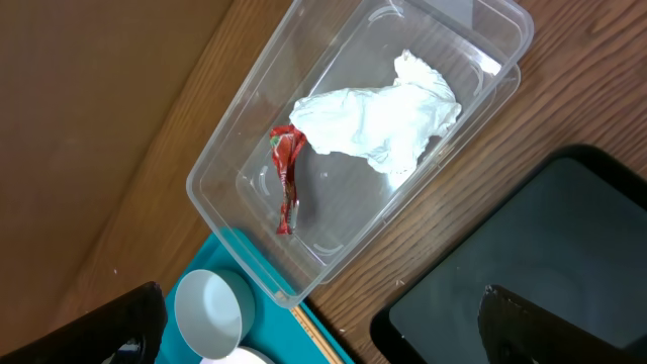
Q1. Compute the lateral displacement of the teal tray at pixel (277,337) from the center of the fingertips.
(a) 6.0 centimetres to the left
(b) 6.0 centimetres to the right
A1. a

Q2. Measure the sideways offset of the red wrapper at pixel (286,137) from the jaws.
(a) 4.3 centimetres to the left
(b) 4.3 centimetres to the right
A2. a

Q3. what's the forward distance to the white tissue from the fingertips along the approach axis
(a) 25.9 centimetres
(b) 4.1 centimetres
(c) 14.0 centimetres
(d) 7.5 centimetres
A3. a

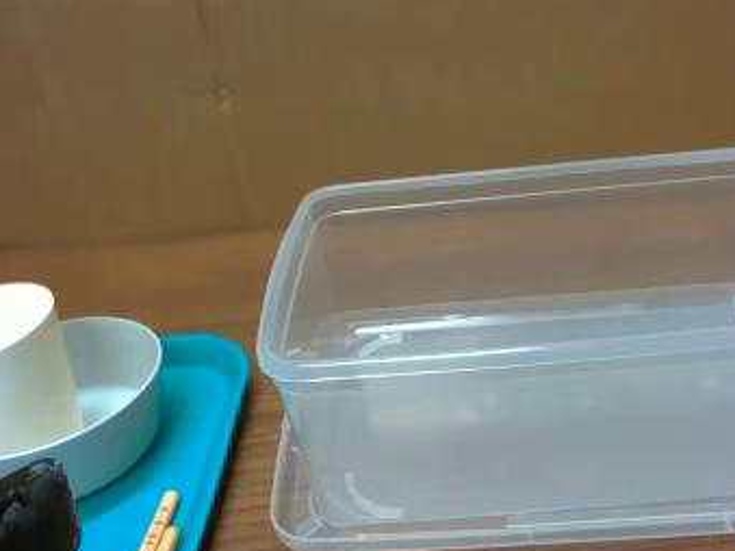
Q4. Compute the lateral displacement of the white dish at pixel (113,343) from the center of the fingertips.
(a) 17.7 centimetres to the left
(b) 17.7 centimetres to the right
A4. a

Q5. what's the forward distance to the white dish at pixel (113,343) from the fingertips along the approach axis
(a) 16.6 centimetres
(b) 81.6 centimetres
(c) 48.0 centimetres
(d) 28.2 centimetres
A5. d

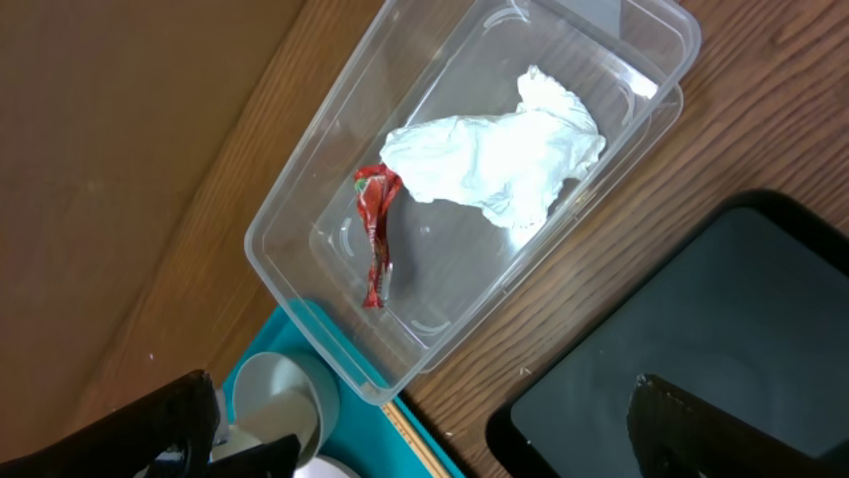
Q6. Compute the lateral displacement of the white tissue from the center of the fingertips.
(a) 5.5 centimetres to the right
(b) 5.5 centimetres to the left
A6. a

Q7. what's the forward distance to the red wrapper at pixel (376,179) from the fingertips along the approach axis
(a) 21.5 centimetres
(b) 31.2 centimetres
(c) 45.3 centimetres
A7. b

